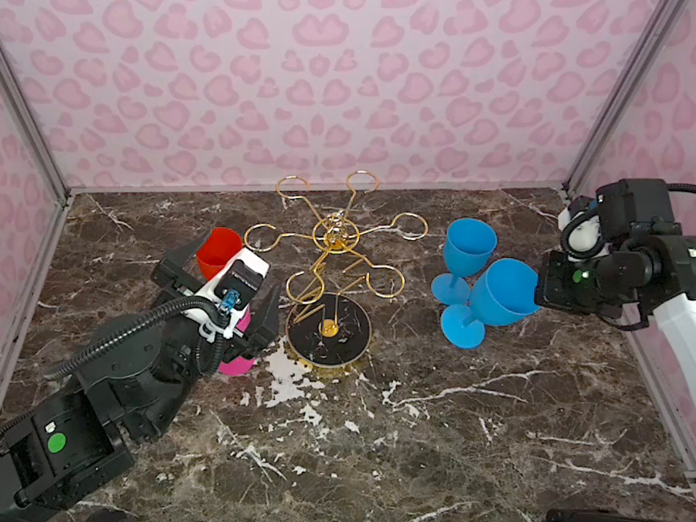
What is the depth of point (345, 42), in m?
1.00
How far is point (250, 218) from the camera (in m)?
1.18
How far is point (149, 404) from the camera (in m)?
0.44
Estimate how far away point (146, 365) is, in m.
0.40
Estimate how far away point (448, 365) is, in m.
0.95
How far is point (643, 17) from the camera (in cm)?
96.4
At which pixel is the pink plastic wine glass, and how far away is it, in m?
(239, 366), 0.951 m
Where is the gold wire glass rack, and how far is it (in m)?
(325, 327), 0.967 m
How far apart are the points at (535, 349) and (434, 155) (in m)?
0.47
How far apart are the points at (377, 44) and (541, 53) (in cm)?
31.8
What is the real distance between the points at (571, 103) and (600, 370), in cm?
53.1
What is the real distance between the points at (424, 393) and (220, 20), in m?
0.75
